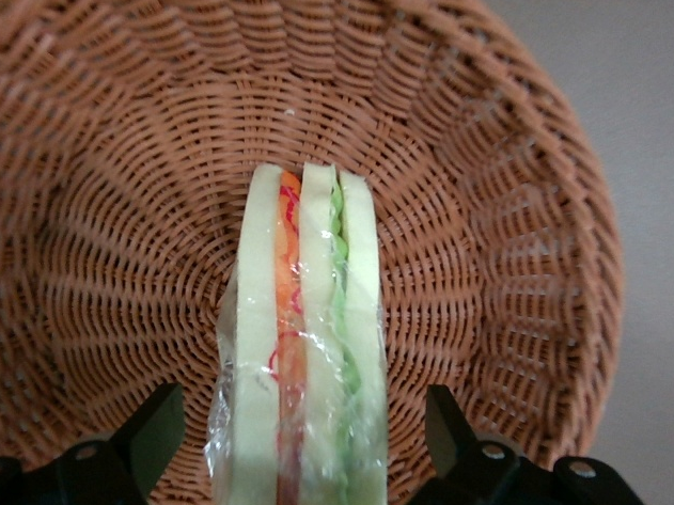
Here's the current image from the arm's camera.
[INFO] depth order point (367, 218) vs the sandwich - farther: Point (367, 218).
[INFO] sensor-to-point (253, 257) distance: 5.4 inches.
